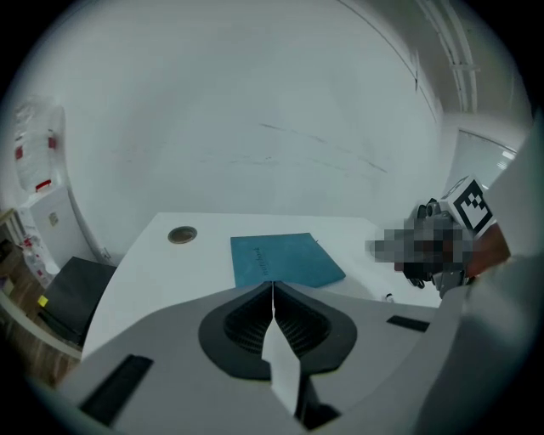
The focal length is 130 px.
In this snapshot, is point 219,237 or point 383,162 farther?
point 383,162

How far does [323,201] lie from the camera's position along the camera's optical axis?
0.728 m

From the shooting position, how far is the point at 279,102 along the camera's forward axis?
42.8cm

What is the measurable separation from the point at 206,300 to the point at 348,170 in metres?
0.860

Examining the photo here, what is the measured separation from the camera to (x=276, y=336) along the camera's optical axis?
0.130 m

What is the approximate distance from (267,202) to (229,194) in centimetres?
18.8

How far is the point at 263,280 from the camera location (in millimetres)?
197

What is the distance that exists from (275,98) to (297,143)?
0.707ft

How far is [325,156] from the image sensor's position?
602mm

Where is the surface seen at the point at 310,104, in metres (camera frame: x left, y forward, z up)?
(-0.179, 0.459, 0.515)

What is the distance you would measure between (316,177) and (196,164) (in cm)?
57.6

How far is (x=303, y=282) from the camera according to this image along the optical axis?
205mm

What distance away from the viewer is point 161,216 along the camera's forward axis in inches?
12.14

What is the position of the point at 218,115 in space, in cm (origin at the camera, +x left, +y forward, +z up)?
(20.5, 39.6, 39.8)

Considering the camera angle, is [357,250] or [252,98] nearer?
[357,250]

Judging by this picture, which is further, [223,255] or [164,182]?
[164,182]

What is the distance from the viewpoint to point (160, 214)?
314 millimetres

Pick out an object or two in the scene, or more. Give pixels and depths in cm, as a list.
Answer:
- notebook (286, 258): 25.2 cm
